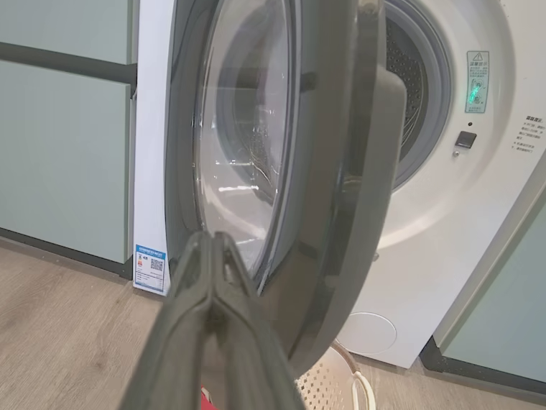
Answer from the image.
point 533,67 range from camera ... 46.6 centimetres
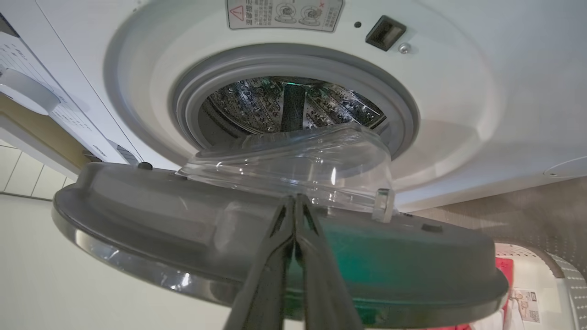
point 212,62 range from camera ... 20.8 centimetres
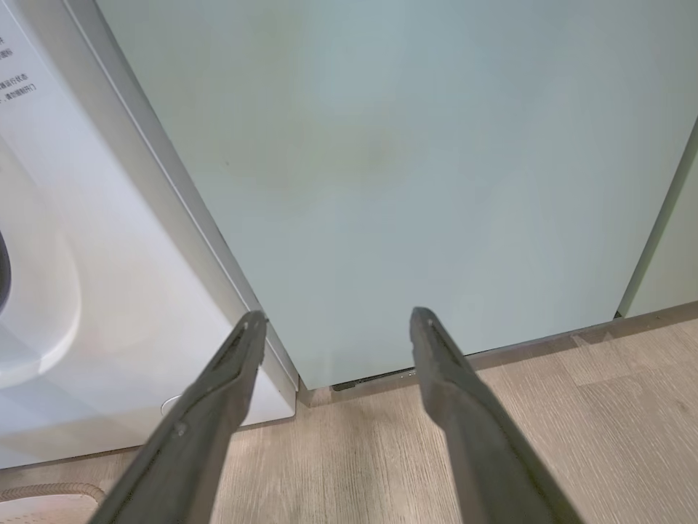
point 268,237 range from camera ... 30.1 centimetres
